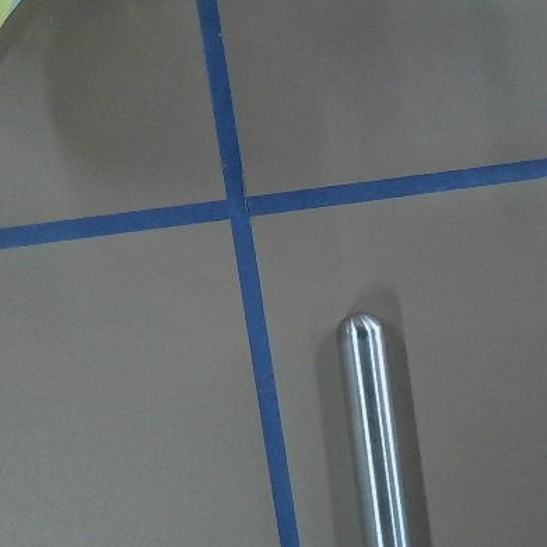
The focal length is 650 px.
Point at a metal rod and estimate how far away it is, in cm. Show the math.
Pixel: (375, 449)
Edges: (359, 485), (401, 479)
Span in the image = √((401 − 359)² + (485 − 479)²) = 42 px
Physical span ≈ 2.1 cm
Depth = focal length × physical span ÷ span in the image = 650 × 2.1 ÷ 42 = 32.5 cm
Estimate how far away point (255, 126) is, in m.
0.32
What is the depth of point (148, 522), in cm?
32.9
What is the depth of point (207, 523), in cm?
33.2
